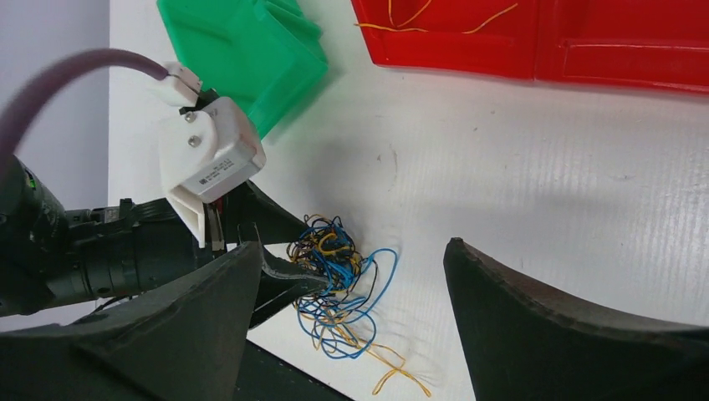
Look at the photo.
The correct sideways move for the gripper to line up with the green bin at column 244, row 41 is to the left.
With respect to the two-compartment red bin at column 609, row 42, the green bin at column 244, row 41 is positioned to the left in the frame.
the green bin at column 244, row 41 is the destination; in depth from the camera, the two-compartment red bin at column 609, row 42 goes farther
